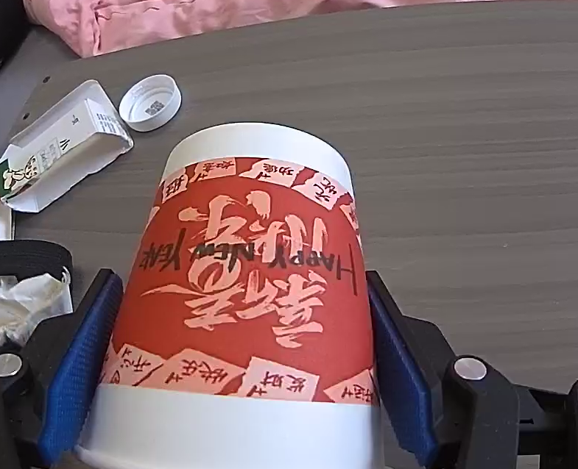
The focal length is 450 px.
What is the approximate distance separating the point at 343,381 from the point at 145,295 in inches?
1.66

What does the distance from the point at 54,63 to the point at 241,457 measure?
71.1 cm

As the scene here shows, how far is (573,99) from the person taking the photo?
19.1 cm

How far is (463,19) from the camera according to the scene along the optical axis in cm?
23.5

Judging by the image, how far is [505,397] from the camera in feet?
0.239

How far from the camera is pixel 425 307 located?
17.2cm

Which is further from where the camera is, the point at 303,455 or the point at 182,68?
the point at 182,68

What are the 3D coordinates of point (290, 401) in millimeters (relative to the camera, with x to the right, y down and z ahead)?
(1, 29, 76)

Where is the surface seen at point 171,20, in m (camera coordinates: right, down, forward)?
(-0.143, -0.264, 0.501)

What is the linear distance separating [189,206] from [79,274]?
0.159 meters

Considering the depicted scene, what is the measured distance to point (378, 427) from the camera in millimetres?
86

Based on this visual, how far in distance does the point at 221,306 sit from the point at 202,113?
0.645 feet

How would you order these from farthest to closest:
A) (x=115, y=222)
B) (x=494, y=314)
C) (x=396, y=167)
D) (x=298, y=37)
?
(x=298, y=37) → (x=115, y=222) → (x=396, y=167) → (x=494, y=314)

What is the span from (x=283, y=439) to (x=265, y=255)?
35 mm

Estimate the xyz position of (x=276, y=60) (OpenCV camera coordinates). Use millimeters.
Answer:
(-6, -105, 259)

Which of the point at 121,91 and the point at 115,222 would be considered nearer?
the point at 115,222

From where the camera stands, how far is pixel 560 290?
0.514ft

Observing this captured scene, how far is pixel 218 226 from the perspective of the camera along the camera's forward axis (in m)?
0.090

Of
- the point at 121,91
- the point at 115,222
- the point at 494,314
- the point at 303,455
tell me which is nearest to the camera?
the point at 303,455

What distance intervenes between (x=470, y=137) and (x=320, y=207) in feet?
0.441

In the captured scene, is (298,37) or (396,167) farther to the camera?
(298,37)

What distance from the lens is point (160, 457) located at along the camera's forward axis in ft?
0.224

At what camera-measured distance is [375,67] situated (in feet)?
0.774
